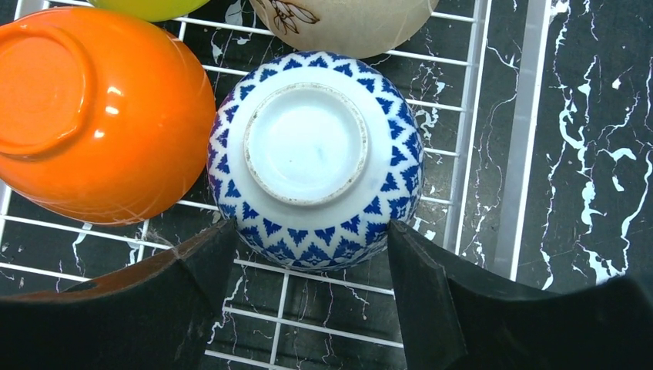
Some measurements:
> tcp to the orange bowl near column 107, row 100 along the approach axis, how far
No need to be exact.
approx. 35 millimetres
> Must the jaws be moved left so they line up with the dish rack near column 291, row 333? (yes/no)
yes
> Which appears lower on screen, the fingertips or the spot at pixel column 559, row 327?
the spot at pixel column 559, row 327
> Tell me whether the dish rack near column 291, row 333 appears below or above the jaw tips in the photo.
below
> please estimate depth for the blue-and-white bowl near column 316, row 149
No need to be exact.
approx. 132 millimetres
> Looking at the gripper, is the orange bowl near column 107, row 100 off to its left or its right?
left
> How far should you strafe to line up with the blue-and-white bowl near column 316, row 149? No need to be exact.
4 millimetres right
